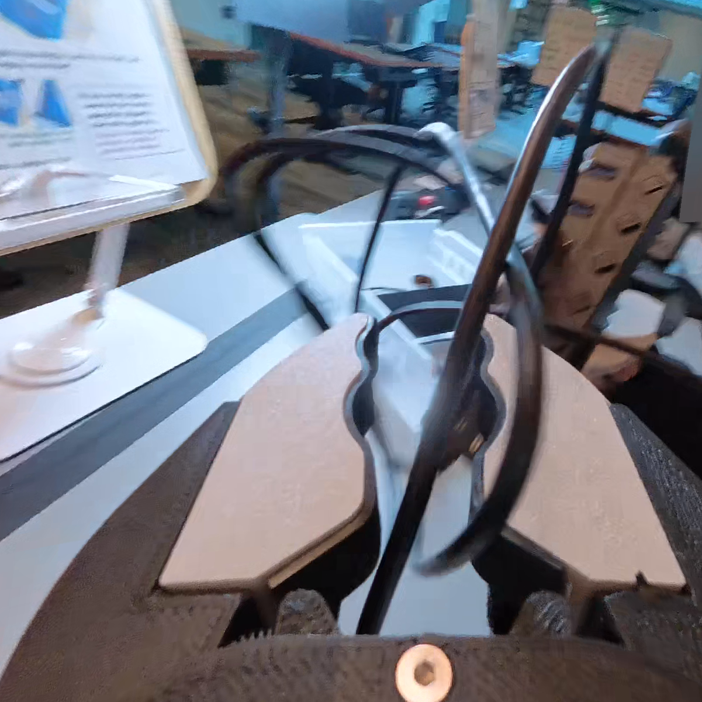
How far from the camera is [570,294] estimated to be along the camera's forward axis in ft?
0.696

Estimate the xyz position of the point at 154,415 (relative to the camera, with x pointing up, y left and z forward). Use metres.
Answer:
(-0.058, 0.168, 0.458)

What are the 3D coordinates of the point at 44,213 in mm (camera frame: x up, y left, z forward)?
(100, 215, 386)

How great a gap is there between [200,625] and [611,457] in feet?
0.218

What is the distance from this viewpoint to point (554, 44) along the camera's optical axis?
207.1cm

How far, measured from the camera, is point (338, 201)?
298.4 cm

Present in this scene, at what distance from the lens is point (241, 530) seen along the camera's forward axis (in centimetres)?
7.3

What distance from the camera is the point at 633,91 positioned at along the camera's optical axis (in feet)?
6.854

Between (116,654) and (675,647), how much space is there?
66 millimetres

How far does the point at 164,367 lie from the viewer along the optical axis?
0.506 meters

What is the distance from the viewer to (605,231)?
0.204 metres

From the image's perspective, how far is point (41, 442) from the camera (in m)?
0.422

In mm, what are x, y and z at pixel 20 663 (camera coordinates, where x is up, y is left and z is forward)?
(-36, 37, 61)

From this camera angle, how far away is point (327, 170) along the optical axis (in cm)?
341.8
